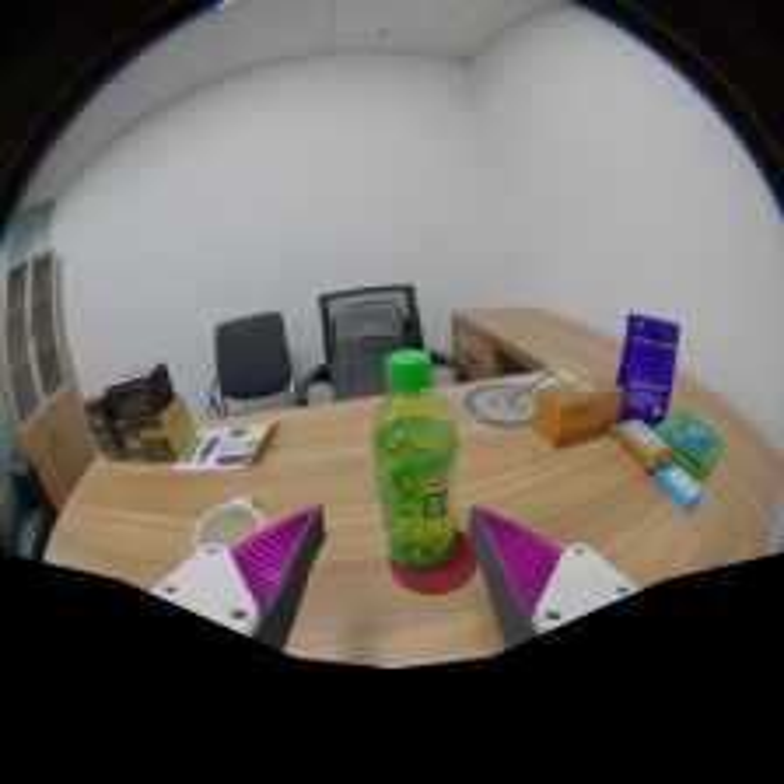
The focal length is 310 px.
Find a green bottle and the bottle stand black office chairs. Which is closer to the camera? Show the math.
Green bottle: pixel (418, 463), depth ~ 19.3 cm
Bottle stand black office chairs: pixel (365, 341), depth ~ 115.7 cm
Depths: 19.3 < 115.7
Closer: green bottle
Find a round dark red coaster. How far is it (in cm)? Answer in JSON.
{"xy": [435, 579], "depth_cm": 24.4}
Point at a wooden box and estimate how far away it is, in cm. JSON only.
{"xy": [572, 411], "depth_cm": 37.5}
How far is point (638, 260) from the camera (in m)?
0.676
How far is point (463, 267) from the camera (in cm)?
160.9
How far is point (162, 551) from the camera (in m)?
0.256
